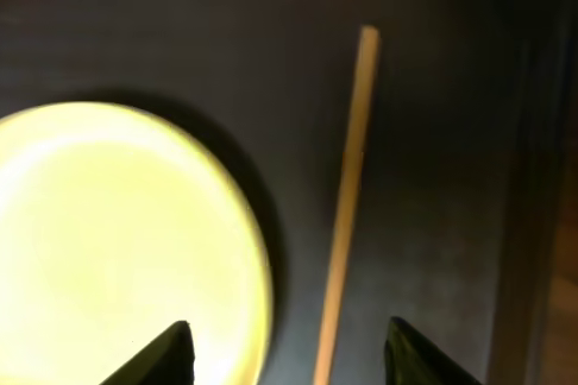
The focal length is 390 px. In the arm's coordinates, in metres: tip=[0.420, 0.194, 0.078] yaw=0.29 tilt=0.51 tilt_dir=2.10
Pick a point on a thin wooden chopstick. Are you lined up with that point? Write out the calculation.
Thin wooden chopstick: pixel (344, 214)
Spot straight below the gripper: (304, 301)
Error right in the image: about 0.018 m
Error up in the image: about 0.039 m
Image right, in the arm's axes = (cos(yaw), sin(yaw)) = (cos(0.29), sin(0.29)) = (0.958, 0.286)
Image up, in the arm's axes = (-sin(yaw), cos(yaw)) = (-0.286, 0.958)
Move = error right * image right + error up * image up = 0.018 * (0.958, 0.286) + 0.039 * (-0.286, 0.958) = (0.006, 0.043) m
Target = tip + move = (0.420, 0.194) + (0.006, 0.043) = (0.426, 0.237) m
Length of the move = sqrt(0.006^2 + 0.043^2) = 0.043 m
Lined up (within 0.02 m)? 0.043 >= 0.02, so no
